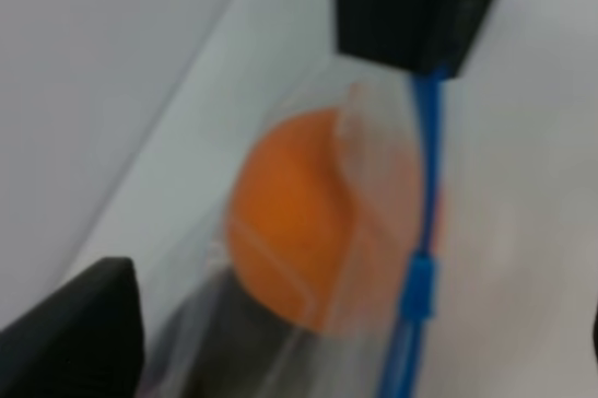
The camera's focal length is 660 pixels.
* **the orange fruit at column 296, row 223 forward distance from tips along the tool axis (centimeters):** 11
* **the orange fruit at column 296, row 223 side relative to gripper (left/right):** left
